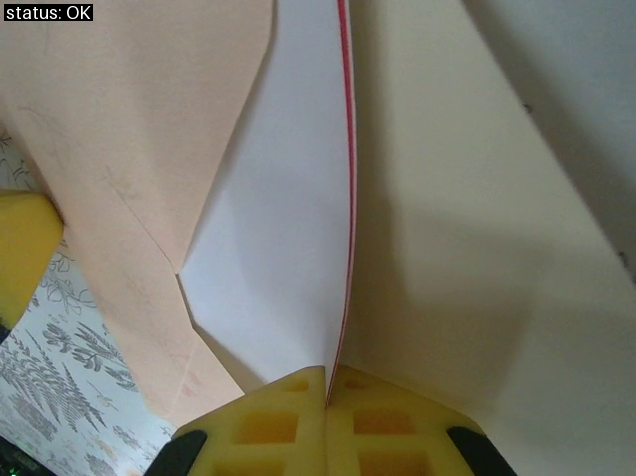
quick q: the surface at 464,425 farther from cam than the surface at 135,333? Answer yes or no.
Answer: no
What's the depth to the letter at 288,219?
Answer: 81 millimetres
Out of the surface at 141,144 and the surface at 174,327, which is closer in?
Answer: the surface at 141,144
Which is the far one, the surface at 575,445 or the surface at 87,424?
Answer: the surface at 87,424
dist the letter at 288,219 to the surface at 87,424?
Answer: 245 millimetres
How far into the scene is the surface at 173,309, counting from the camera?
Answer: 122 millimetres
